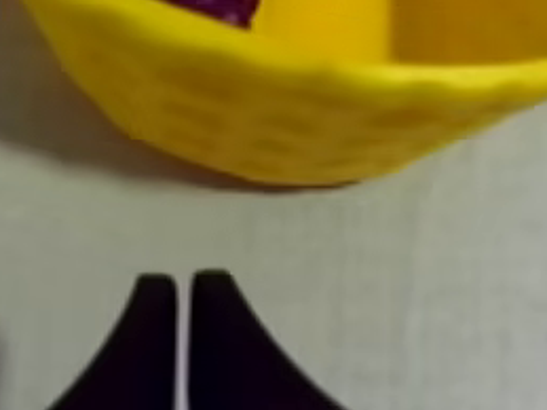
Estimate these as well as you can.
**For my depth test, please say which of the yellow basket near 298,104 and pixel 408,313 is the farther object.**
pixel 408,313

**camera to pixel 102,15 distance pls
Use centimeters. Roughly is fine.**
about 18 centimeters

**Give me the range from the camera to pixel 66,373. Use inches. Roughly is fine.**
about 10 inches

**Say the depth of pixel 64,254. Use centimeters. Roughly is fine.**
about 27 centimeters

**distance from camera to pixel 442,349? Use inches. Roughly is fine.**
about 11 inches

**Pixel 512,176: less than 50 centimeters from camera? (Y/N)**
Y

